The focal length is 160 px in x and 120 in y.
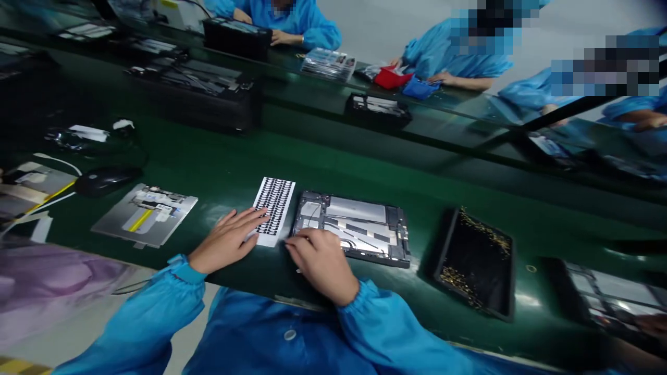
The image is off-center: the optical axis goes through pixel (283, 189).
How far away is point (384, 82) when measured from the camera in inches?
27.45

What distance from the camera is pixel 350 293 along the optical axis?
26.7 cm

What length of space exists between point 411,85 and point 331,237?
36.51 inches

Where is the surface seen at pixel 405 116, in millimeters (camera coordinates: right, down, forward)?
(437, -347, 588)

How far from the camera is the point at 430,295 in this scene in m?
0.311

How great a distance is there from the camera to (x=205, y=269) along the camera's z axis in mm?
231

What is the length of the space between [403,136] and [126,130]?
0.808m

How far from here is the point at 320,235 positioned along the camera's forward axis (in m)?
0.322

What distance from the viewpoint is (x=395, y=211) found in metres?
0.367

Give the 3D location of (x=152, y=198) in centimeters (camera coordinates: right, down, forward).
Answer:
(-26.1, 2.5, 32.6)

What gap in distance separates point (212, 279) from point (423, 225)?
47.5cm

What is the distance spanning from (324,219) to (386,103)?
0.654 meters

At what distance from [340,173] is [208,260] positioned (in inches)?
15.51

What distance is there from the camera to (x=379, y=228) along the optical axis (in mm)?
346

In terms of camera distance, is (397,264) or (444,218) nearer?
(397,264)

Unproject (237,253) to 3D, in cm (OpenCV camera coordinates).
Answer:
(-7.3, 13.4, 25.7)

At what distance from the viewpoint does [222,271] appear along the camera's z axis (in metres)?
0.272

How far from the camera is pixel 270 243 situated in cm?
30.3

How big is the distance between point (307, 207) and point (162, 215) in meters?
0.286
